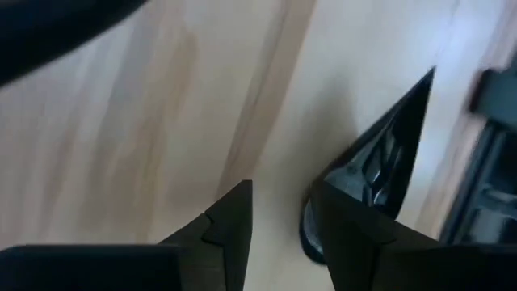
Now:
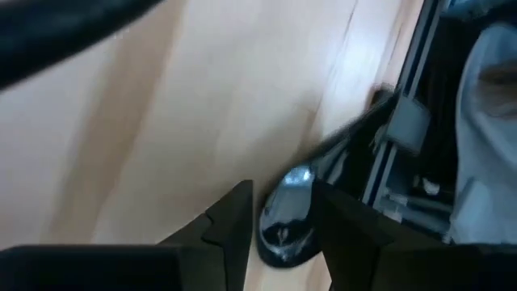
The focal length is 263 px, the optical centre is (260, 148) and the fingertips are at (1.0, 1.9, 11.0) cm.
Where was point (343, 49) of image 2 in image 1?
[448, 36]
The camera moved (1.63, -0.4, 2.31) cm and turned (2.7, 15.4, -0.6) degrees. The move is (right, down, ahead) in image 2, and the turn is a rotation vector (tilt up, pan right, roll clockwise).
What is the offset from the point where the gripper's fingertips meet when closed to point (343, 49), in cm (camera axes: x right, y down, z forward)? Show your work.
Match in image 1: (448, 36)
Lens distortion: too large to triangulate
Depth: about 13.8 cm
Right of the camera = (x - centre x) * depth / focal length = (343 - 260) * 13.8 / 263 = 4.4 cm
Down from the camera = (y - centre y) * depth / focal length = (49 - 148) * 13.8 / 263 = -5.2 cm
Offset = (right, down, depth) - fingertips = (4.4, -5.2, 13.8) - (1.0, 1.9, 11.0) = (3.4, -7.1, 2.8) cm
Is that point where the fingertips would close? no
